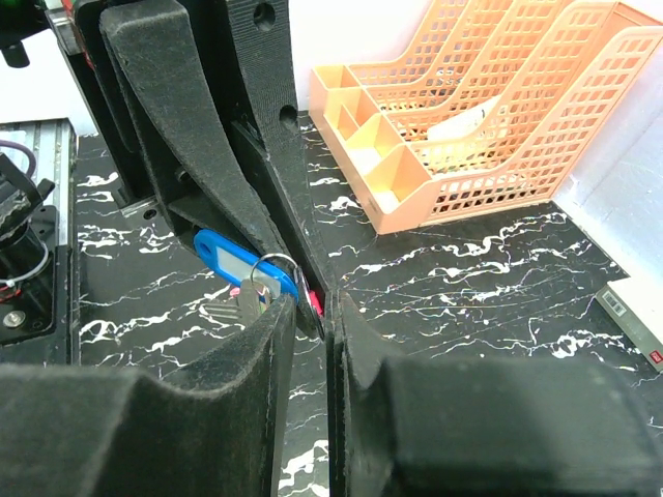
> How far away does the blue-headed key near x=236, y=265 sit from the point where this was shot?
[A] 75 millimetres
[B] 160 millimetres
[B]
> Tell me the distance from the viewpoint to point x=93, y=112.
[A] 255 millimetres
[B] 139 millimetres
[B]
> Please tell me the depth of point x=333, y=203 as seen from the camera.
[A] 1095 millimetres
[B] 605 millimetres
[B]
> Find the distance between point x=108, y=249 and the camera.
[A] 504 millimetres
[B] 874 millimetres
[A]
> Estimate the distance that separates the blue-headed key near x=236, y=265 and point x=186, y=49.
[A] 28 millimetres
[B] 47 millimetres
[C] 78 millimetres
[C]
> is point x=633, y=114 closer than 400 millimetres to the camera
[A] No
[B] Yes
[A]
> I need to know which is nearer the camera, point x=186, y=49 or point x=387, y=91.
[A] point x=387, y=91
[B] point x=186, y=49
[B]
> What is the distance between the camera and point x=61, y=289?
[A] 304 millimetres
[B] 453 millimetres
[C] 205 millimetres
[B]
